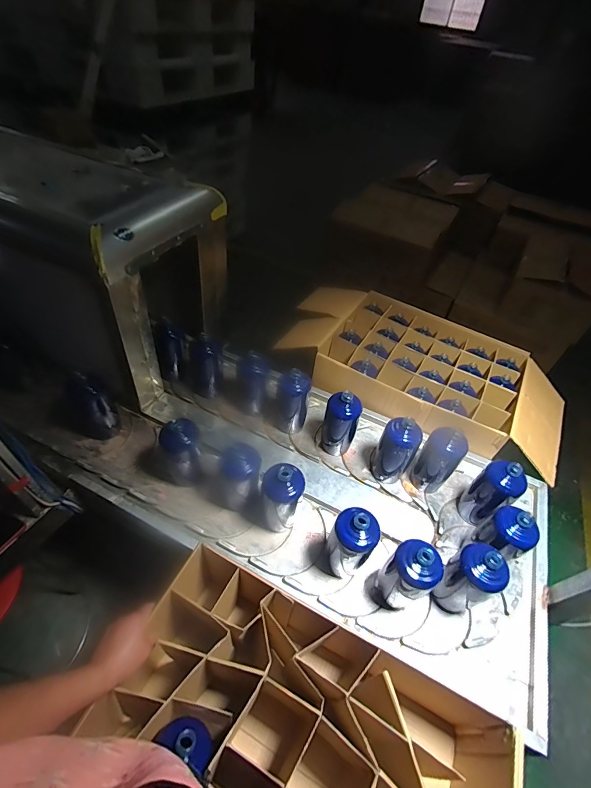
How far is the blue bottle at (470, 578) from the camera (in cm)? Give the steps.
Edges: (441, 608), (500, 553)
Real size ~ 14.9 cm
Apparent size = sqrt((500 - 441)**2 + (608 - 553)**2) = 81 px
Focal length ~ 370 px
Depth = focal length * real size / apparent size = 370 * 14.9 / 81 = 68.1 cm
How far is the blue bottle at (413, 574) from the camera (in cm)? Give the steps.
Edges: (433, 546), (383, 605)
Real size ~ 14.1 cm
Apparent size = sqrt((433 - 383)**2 + (605 - 546)**2) = 77 px
Depth = focal length * real size / apparent size = 370 * 14.1 / 77 = 67.8 cm
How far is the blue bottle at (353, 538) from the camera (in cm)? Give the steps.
Edges: (367, 510), (334, 576)
Real size ~ 13.9 cm
Apparent size = sqrt((367 - 334)**2 + (576 - 510)**2) = 74 px
Depth = focal length * real size / apparent size = 370 * 13.9 / 74 = 69.5 cm
